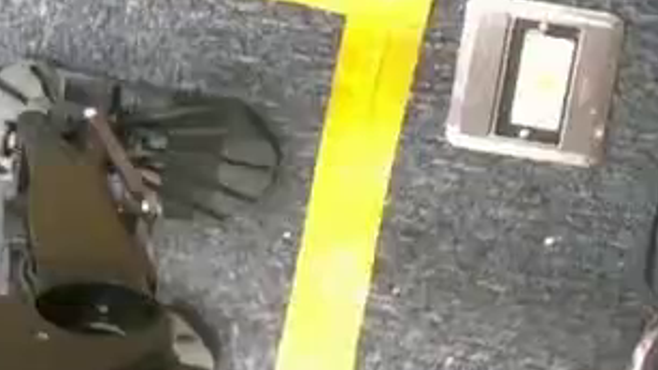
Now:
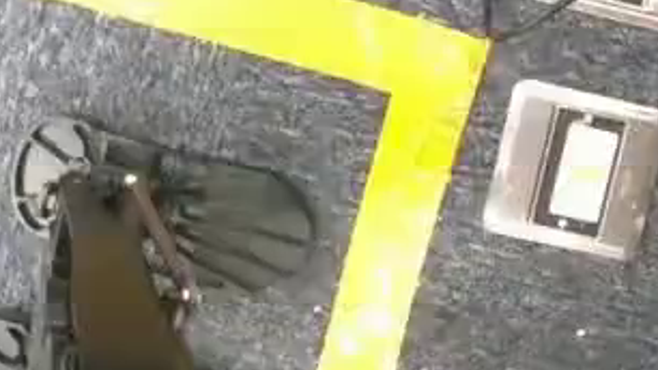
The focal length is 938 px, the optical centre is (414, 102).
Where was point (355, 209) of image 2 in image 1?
[319, 133]
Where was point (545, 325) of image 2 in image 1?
[512, 236]
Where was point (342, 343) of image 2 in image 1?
[314, 267]
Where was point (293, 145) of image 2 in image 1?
[253, 72]
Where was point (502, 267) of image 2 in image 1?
[466, 181]
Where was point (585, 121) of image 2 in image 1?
[541, 30]
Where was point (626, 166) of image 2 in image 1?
[584, 73]
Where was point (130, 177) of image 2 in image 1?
[89, 111]
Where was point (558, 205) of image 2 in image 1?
[518, 116]
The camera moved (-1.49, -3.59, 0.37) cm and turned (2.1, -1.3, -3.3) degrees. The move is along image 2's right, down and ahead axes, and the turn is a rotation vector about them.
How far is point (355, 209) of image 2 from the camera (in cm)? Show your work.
Match in image 1: (319, 133)
Lens distortion: small
Without the rotation = (319, 133) rotated by (-2.1, 1.3, 3.3) degrees = (338, 162)
Shift in y = 162 - 209 = -47 px
Pixels from centre = 162 - 102 = 60 px
Depth = (focal length * move down - pixels from centre * move ahead) / shift = (938 * (-3.59) - 60 * 0.37) / (-47) = (-3367.42 - 22.2) / (-47) = -3389.62 / (-47) = 72.1 cm
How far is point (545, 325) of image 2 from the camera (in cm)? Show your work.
Match in image 1: (512, 236)
Lens distortion: small
Without the rotation = (512, 236) rotated by (-2.1, 1.3, 3.3) degrees = (525, 278)
Shift in y = 278 - 325 = -47 px
Pixels from centre = 278 - 102 = 176 px
Depth = (focal length * move down - pixels from centre * move ahead) / shift = (938 * (-3.59) - 176 * 0.37) / (-47) = (-3367.42 - 65.12) / (-47) = -3432.54 / (-47) = 73.0 cm
